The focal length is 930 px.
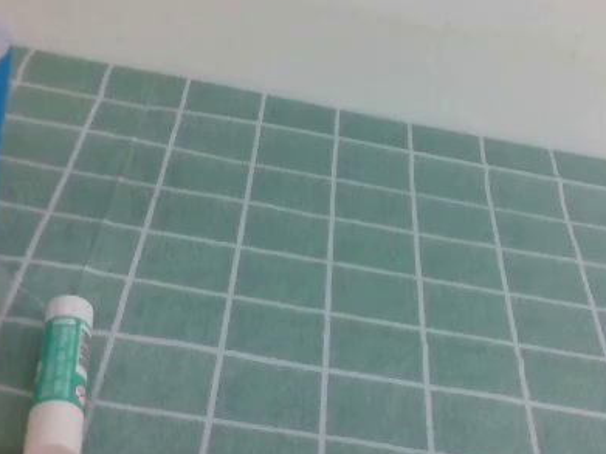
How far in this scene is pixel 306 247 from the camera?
1.610 ft

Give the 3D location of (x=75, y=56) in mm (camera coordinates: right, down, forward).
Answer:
(-142, -106, 600)

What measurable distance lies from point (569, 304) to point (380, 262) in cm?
10.4

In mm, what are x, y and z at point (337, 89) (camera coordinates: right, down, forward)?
(22, -89, 612)

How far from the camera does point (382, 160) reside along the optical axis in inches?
22.62

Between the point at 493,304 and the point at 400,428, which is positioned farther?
the point at 493,304

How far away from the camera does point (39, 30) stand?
596 millimetres

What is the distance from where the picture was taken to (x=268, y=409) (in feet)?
1.29

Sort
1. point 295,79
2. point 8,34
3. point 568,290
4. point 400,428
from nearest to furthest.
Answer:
point 8,34 → point 400,428 → point 568,290 → point 295,79

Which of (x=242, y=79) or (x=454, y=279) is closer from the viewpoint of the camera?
(x=454, y=279)

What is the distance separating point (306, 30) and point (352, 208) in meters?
0.13

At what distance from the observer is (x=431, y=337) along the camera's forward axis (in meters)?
0.45

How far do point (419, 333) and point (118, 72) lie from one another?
0.878 feet

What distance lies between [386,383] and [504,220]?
167 millimetres

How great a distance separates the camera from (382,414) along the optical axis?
40.5 cm

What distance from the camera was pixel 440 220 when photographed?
0.54m

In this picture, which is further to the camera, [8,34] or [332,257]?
[332,257]

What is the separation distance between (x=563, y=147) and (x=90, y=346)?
0.37 meters

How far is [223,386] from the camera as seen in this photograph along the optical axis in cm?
40.0

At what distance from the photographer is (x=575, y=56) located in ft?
1.95

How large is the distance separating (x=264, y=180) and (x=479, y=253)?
5.03 inches

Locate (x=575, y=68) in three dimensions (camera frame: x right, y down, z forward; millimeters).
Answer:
(173, -100, 600)

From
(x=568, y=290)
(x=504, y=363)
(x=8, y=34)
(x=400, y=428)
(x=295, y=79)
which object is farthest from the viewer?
(x=295, y=79)
